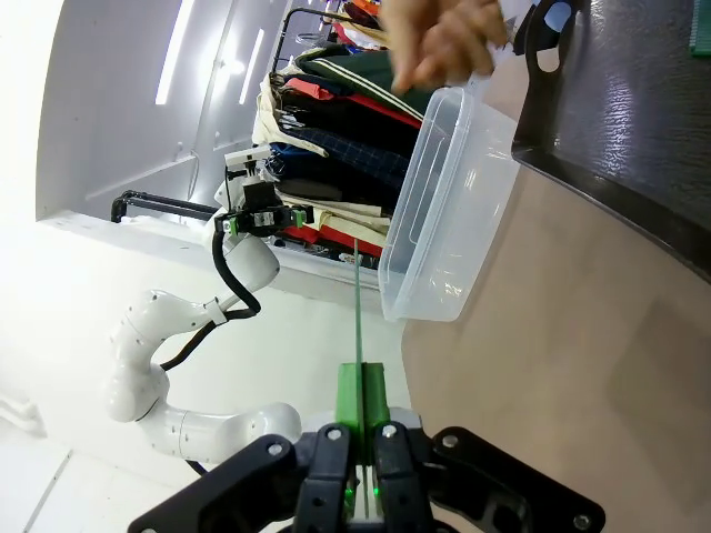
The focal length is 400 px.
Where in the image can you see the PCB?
(358, 301)

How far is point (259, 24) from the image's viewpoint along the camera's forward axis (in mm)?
4340

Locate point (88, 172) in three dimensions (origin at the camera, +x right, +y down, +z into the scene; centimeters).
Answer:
(-166.3, -63.7, 204.1)

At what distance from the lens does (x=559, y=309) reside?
13.21 inches

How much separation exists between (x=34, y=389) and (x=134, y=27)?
2558mm

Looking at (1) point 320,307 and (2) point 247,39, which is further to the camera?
(2) point 247,39

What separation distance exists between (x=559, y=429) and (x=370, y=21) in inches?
130.26

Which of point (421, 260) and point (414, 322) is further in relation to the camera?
point (414, 322)

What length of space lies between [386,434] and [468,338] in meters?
0.42

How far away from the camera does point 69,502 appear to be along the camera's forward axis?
1998 mm

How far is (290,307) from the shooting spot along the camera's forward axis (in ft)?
5.97

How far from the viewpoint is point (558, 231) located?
363mm

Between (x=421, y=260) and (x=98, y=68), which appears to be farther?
(x=98, y=68)

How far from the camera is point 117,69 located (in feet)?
6.37

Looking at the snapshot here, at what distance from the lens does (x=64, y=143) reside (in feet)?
5.60

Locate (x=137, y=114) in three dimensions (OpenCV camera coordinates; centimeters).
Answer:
(-158.1, -115.7, 243.0)

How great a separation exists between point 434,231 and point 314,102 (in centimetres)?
129.4

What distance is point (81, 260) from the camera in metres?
1.73
